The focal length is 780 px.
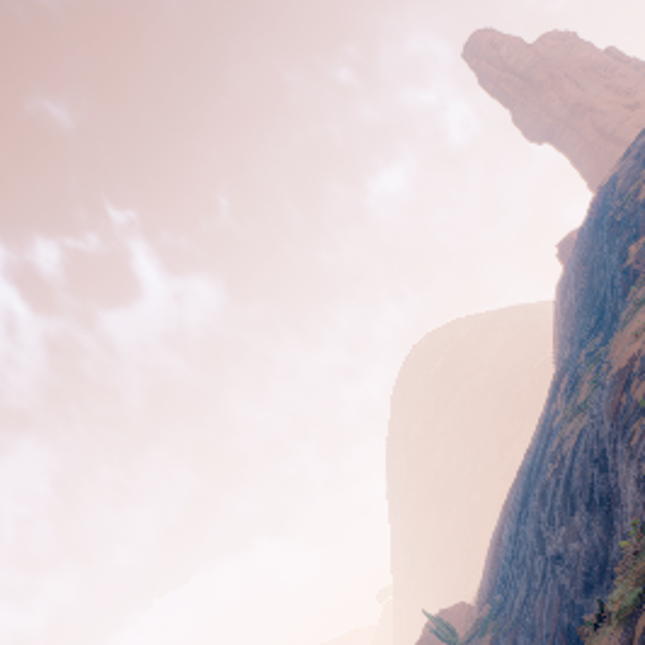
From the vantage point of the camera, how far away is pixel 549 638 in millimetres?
40897

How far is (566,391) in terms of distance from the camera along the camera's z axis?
2366 inches

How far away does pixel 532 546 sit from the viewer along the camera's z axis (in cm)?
4971

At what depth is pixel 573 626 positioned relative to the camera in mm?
38843

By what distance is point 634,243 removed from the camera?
5574 cm

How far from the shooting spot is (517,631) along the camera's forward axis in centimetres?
4754

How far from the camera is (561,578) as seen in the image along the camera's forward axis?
41538mm

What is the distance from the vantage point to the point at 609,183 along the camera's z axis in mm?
70388

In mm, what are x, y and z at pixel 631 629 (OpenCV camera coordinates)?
(6978, 7050, 17327)

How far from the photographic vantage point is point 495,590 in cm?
5980
